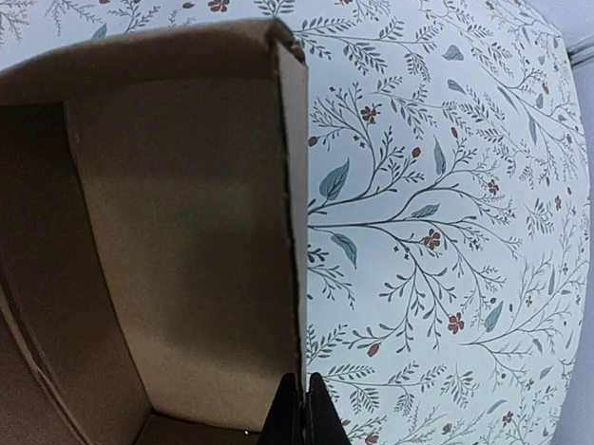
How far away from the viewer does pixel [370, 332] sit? 21.6 cm
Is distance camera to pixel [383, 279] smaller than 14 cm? Nope
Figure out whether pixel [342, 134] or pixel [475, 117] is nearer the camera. Pixel [342, 134]
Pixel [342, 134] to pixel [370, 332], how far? 14.1 cm
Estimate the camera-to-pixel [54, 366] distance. 8.6 cm
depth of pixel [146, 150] 10.3 cm
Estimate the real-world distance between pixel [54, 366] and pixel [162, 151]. 8.9 cm
